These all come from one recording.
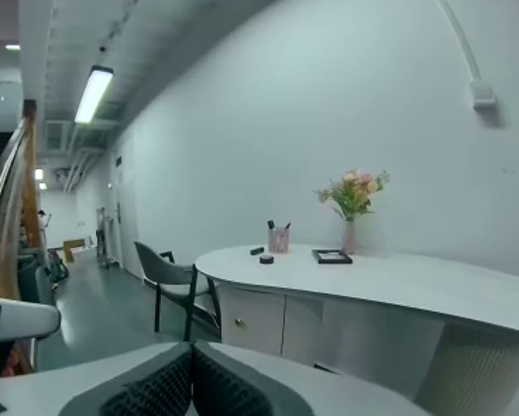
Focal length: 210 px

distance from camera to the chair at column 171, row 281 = 4 ft.
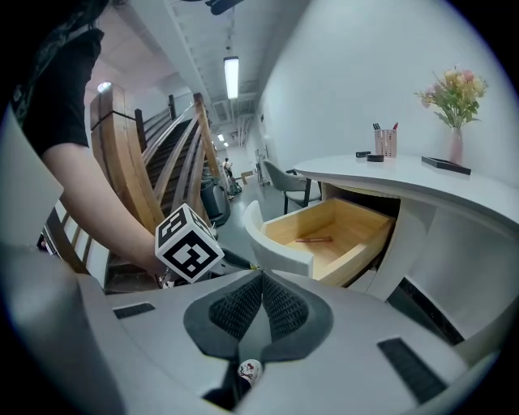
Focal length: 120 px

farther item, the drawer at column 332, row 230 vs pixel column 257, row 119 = Pixel column 257, row 119.
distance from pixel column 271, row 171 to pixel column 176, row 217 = 3 ft.
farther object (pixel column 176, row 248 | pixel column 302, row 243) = Pixel column 302, row 243.
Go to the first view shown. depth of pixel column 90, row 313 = 5 ft.
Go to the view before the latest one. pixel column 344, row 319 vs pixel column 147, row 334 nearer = Pixel column 344, row 319.
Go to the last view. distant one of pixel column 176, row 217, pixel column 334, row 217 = Pixel column 334, row 217.
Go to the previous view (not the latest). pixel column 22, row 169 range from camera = 4 ft.
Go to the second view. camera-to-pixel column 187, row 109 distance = 4 ft.
